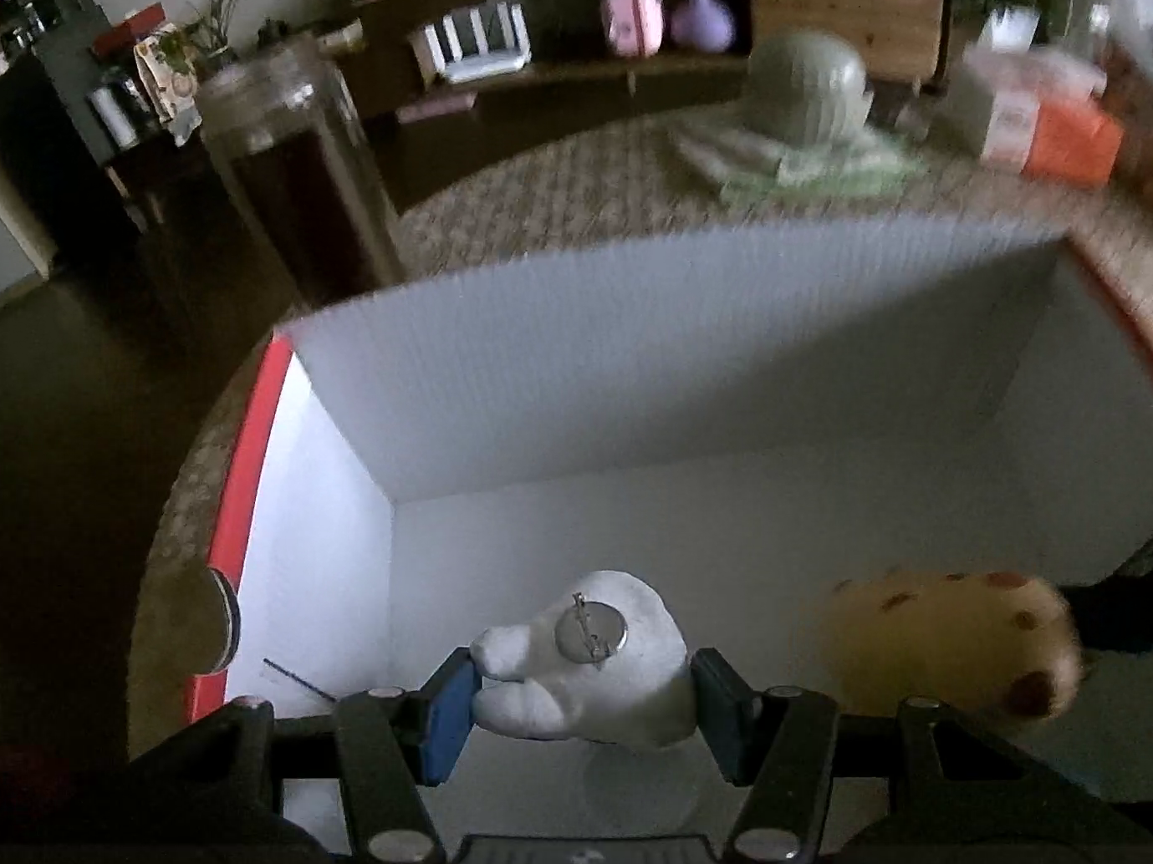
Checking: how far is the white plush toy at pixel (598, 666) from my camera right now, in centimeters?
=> 14.4 centimeters
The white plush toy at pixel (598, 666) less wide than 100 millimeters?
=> yep
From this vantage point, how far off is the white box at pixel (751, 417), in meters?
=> 0.232 meters
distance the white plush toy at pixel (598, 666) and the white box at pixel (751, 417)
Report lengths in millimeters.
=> 129 millimeters
